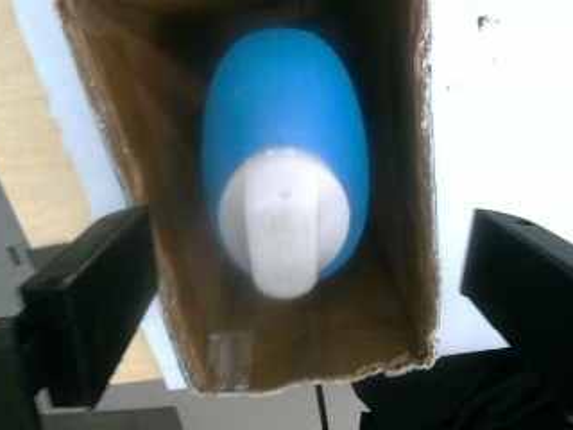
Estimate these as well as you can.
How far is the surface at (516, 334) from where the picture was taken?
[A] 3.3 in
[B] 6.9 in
A
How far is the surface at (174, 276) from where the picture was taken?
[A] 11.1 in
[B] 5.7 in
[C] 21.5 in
B
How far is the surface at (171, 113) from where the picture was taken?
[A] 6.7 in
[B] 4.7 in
A
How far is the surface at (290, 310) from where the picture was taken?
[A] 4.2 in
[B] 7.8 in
B
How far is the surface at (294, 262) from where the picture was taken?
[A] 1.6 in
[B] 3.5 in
B
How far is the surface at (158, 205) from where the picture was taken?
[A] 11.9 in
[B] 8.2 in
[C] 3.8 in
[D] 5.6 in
D
